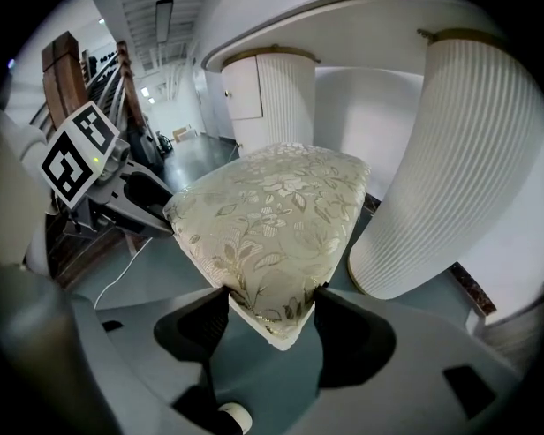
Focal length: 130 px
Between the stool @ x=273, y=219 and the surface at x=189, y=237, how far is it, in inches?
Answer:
3.1 inches
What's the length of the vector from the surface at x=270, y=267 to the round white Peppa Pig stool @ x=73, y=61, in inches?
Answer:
no round white Peppa Pig stool in this image
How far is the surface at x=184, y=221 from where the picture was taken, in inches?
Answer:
4.8 inches
